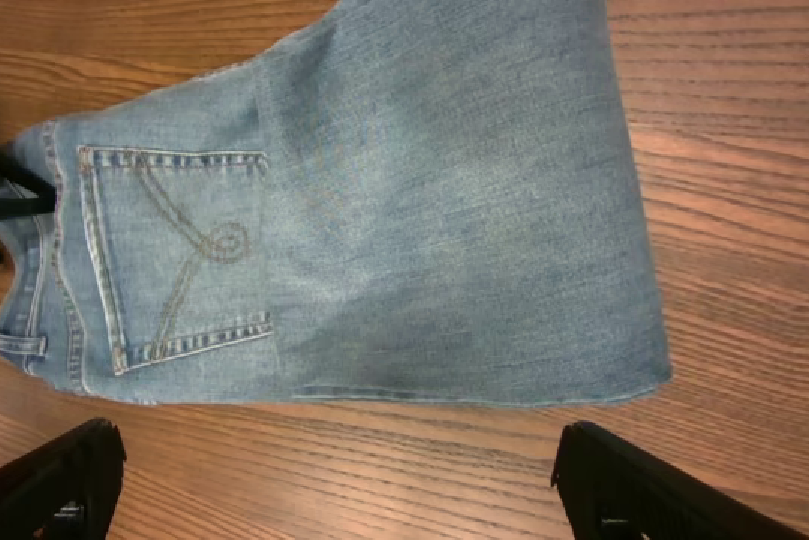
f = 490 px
Operator: How far must the end effector move forward until its tips are level with the blue jeans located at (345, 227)?
Options: 19.2 cm | 29.2 cm
Robot: 19.2 cm
